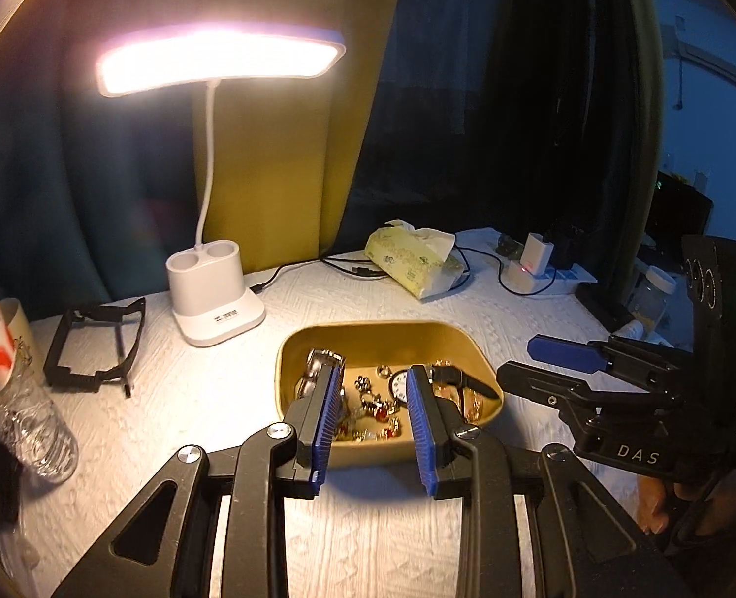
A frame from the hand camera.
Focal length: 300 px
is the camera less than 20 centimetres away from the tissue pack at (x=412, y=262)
Nope
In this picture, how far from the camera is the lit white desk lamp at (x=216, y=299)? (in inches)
Approximately 12.4 inches
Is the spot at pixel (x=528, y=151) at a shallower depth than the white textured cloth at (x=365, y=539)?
Nope
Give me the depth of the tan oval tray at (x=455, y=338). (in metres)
Approximately 0.268 metres
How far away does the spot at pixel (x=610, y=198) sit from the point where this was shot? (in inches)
Approximately 27.4 inches
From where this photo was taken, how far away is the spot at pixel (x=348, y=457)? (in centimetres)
Approximately 17.8 centimetres
